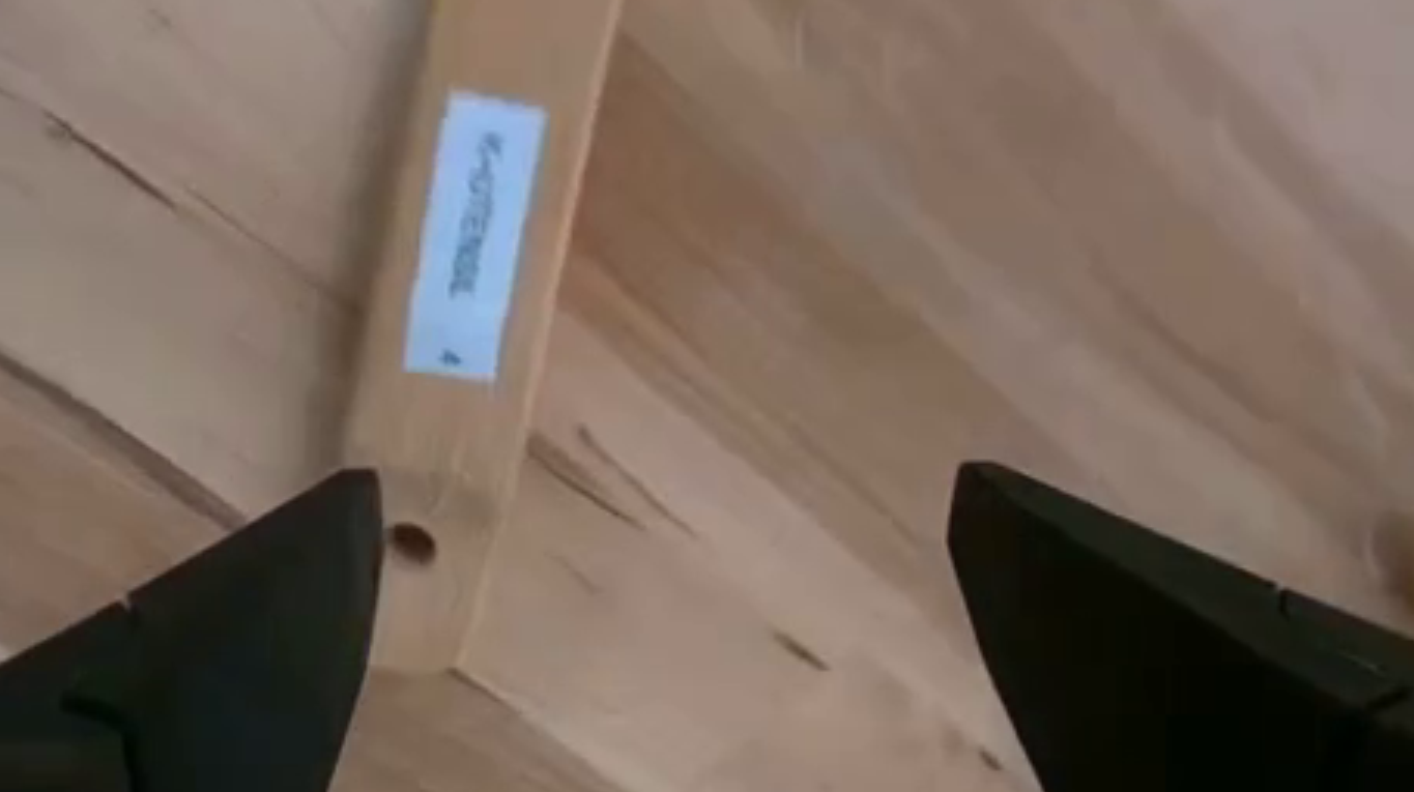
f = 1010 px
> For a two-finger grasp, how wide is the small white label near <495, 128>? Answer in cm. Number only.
1.3
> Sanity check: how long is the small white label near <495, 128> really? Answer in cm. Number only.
3.8
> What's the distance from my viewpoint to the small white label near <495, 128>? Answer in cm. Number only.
12.9
